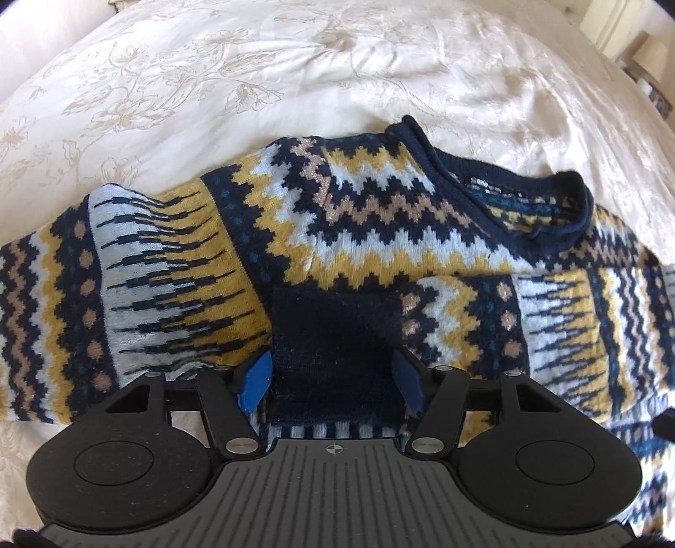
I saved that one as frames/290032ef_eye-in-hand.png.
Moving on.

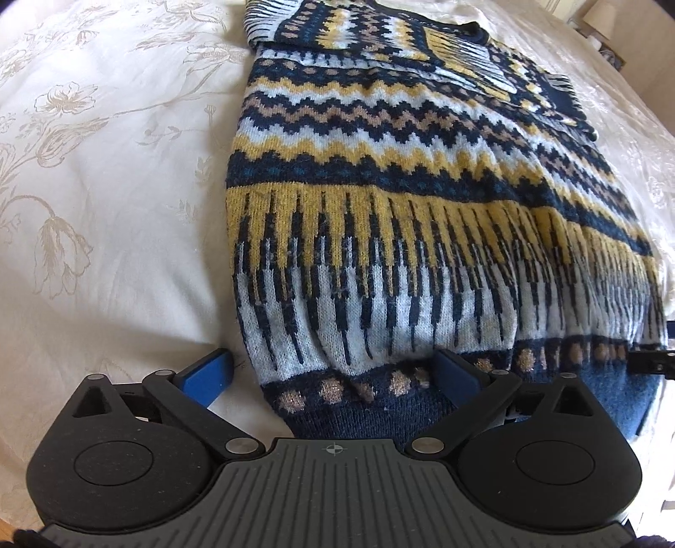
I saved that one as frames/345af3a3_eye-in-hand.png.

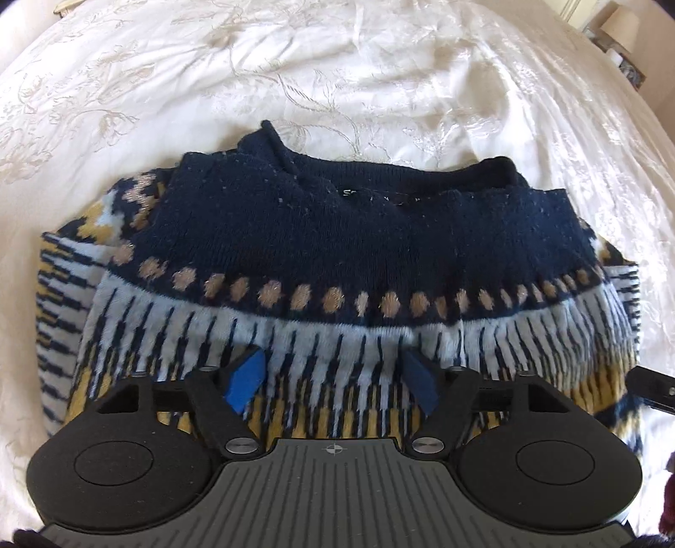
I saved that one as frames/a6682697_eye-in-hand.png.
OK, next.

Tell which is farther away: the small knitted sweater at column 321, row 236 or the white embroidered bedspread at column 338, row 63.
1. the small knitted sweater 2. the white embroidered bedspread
2
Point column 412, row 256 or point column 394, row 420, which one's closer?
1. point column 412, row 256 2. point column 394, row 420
2
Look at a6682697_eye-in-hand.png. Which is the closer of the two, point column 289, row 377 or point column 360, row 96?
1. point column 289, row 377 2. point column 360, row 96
1
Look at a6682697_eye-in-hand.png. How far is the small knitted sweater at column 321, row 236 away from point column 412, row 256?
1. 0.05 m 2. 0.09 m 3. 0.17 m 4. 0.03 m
1
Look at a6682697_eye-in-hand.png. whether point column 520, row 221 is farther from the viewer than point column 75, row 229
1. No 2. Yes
2
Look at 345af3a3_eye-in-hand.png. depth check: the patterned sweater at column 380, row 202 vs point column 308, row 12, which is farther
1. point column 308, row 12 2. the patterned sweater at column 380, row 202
1
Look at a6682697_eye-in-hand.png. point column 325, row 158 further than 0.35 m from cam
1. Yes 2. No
2
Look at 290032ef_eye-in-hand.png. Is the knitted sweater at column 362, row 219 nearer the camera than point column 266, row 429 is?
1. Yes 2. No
2
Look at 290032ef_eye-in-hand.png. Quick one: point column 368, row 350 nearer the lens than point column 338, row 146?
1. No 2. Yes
2
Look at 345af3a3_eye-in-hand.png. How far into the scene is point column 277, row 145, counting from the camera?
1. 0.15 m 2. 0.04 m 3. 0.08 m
1
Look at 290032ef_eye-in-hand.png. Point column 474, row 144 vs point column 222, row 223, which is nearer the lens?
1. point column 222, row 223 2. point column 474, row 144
1
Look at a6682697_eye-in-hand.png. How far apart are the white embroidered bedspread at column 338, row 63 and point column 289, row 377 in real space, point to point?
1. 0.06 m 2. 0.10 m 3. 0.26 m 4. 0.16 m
3
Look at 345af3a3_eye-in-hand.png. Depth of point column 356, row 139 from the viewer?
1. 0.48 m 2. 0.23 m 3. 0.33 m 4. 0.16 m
4
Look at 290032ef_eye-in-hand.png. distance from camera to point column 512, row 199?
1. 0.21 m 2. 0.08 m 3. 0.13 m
1
